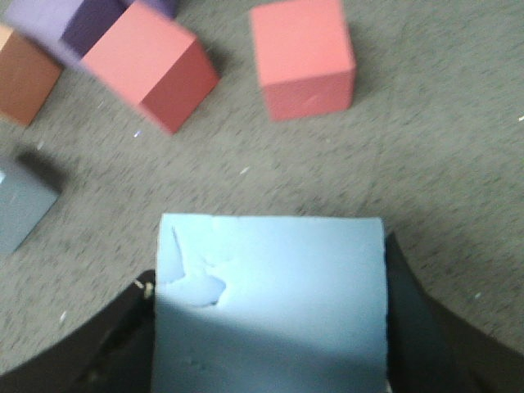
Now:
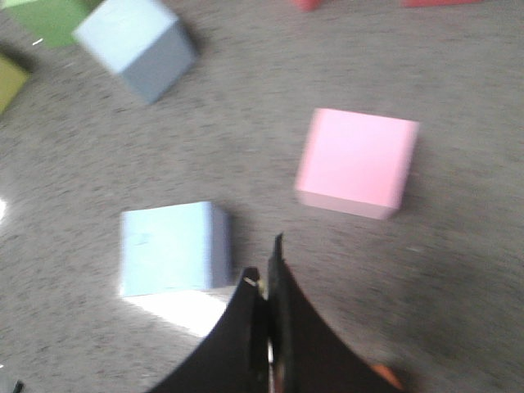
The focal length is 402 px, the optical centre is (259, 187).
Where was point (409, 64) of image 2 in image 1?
[295, 183]
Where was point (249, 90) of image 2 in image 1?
[124, 226]
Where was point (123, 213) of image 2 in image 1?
out of view
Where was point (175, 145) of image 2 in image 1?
[43, 300]
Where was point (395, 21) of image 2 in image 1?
[276, 135]
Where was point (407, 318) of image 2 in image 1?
out of view
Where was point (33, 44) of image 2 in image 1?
out of view
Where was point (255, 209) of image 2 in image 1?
hidden
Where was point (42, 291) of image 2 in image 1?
out of view
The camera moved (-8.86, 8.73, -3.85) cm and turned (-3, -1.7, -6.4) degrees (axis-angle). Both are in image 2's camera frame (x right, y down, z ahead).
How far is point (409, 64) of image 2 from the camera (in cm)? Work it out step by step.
Match in image 1: (295, 183)
Lens distortion: small
Corrected for the turn = (295, 183) rotated by (3, 1.7, 6.4) degrees = (309, 167)
Disparity in y = 167 - 64 = 103 px
Pixels from centre = 167 - 187 = -20 px
Depth = (focal length × move down - pixels from centre × move ahead) / disparity = (402 × 8.73 - (-20) × (-3.85)) / 103 = (3509.46 - 77) / 103 = 3432.46 / 103 = 33.3 cm
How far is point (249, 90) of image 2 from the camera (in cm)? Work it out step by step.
Match in image 1: (124, 226)
Lens distortion: small
Corrected for the turn = (124, 226) rotated by (3, 1.7, 6.4) degrees = (135, 190)
Disparity in x = 135 - 249 = -114 px
Pixels from centre = 135 - 259 = -124 px
Depth = (focal length × move right - pixels from centre × move ahead) / disparity = (402 × (-8.86) - (-124) × (-3.85)) / (-114) = (-3561.72 - 477.4) / (-114) = -4039.12 / (-114) = 35.4 cm
